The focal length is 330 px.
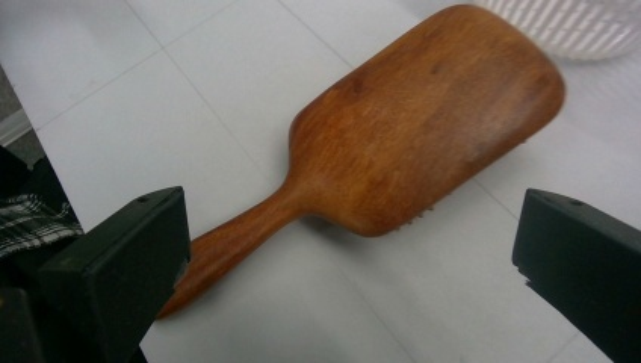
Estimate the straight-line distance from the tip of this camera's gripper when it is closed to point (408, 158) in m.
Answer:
0.053

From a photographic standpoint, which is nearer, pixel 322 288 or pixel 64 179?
pixel 322 288

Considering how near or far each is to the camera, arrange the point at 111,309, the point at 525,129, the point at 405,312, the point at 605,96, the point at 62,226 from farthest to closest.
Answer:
the point at 62,226 > the point at 605,96 > the point at 405,312 > the point at 525,129 > the point at 111,309

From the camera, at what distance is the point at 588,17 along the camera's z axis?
195mm

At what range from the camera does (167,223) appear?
79mm

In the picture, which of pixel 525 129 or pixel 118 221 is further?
pixel 525 129

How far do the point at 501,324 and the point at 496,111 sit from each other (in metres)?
0.105

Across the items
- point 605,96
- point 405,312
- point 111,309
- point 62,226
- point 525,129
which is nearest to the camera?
point 111,309

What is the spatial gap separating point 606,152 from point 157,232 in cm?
23.2

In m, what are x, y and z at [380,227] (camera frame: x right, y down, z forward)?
(0.028, 0.021, 0.152)

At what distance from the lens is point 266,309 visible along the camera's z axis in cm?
17.6

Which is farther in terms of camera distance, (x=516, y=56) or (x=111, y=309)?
(x=516, y=56)

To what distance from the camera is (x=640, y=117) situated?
0.630ft

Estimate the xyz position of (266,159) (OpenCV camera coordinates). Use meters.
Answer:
(-0.033, -0.013, 0.207)

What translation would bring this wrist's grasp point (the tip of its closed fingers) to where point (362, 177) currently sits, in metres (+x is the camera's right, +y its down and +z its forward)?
(0.011, -0.008, 0.040)

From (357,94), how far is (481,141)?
63 millimetres

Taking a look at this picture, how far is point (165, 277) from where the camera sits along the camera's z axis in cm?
7.8

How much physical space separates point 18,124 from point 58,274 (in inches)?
55.67

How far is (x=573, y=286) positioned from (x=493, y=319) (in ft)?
0.339

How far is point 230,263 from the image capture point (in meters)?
0.167

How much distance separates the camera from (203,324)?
0.176m

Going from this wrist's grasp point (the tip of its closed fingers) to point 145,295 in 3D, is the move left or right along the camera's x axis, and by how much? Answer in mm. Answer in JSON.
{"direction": "left", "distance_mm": 46}

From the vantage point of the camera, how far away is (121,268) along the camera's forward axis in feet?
0.207

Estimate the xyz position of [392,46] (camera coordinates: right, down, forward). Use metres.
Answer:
(0.039, -0.072, 0.175)

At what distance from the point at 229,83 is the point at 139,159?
0.078 meters

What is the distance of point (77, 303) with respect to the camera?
0.056 m

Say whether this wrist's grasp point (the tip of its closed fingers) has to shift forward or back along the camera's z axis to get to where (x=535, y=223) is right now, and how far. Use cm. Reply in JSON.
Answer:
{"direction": "back", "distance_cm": 2.8}
